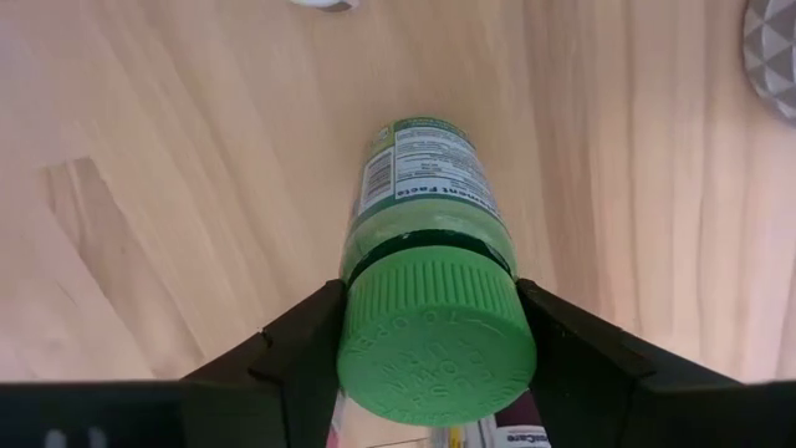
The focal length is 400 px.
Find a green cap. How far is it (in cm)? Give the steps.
Position in the image: (438, 356)
Endpoints: (342, 336), (531, 336)
Apparent size = 531 - 342 = 189 px
True size ≈ 3.9 cm
Distance = focal length · true size / apparent size = 400 · 3.9 / 189 = 8.3 cm
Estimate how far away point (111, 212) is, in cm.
25.0
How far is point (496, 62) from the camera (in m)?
0.167
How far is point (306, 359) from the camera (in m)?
0.069
